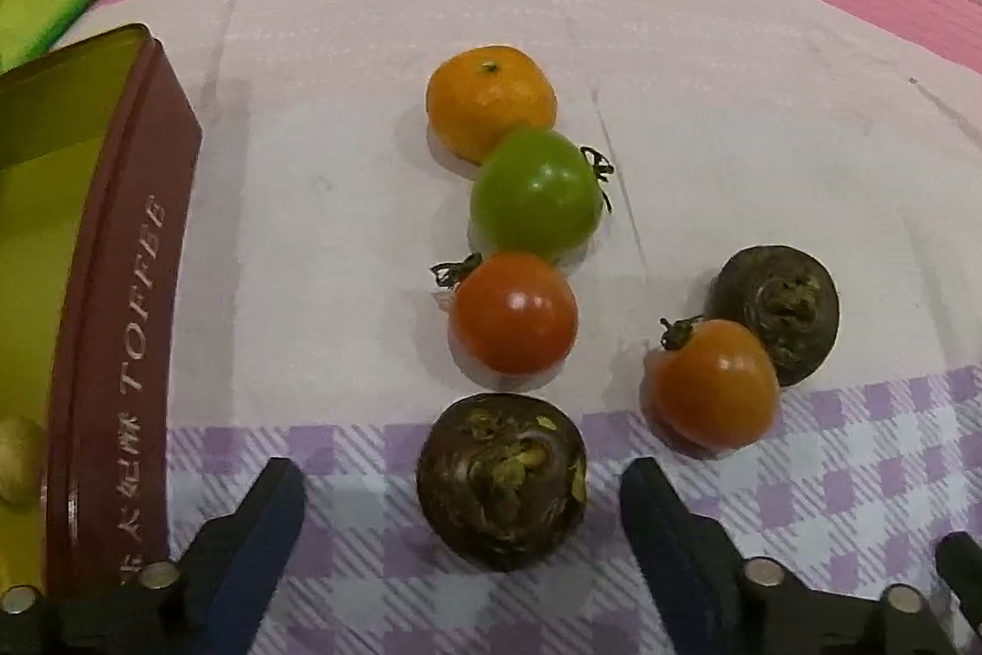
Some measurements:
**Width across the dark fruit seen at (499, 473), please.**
37 mm

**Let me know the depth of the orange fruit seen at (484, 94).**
146 mm

